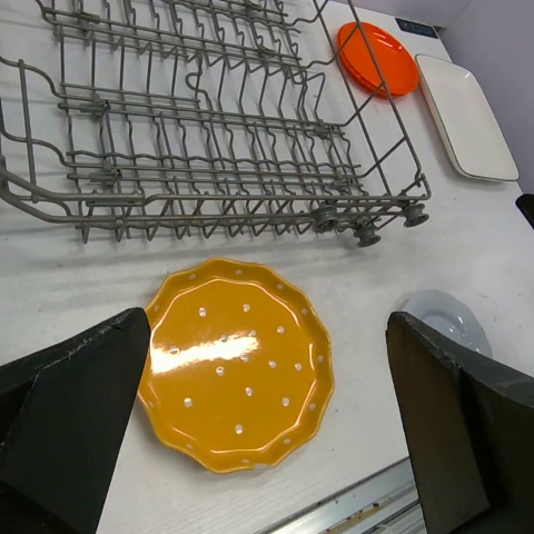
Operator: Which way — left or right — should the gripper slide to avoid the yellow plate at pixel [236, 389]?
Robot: right
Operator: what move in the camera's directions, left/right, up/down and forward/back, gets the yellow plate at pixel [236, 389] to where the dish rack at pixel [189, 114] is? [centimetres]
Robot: left by 6.5 centimetres, then up by 29.2 centimetres, then forward by 10.7 centimetres
